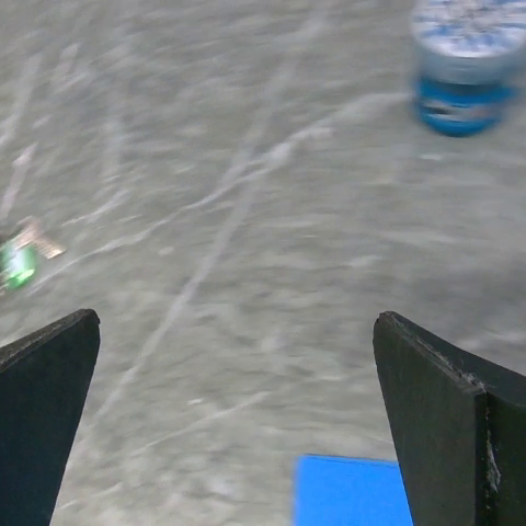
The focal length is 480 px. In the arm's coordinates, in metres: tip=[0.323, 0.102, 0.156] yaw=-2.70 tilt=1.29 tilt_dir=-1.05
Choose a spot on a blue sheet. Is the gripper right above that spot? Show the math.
Blue sheet: at (350, 493)
Where the gripper would land: (317, 387)
Gap right in the image: about 0.015 m
Gap up in the image: about -0.056 m
Image right, in the arm's axes = (cos(yaw), sin(yaw)) = (cos(-2.70), sin(-2.70)) = (-0.904, -0.427)
Image up, in the arm's axes = (-sin(yaw), cos(yaw)) = (0.427, -0.904)
Move = gap right * image right + gap up * image up = 0.015 * (-0.904, -0.427) + (-0.056) * (0.427, -0.904) = (-0.037, 0.044) m
New position = tip + move = (0.323, 0.102) + (-0.037, 0.044) = (0.286, 0.146) m
Distance to move = sqrt((-0.037)^2 + 0.044^2) = 0.057 m
Lined up (within 0.02 m)? 0.057 >= 0.02, so no
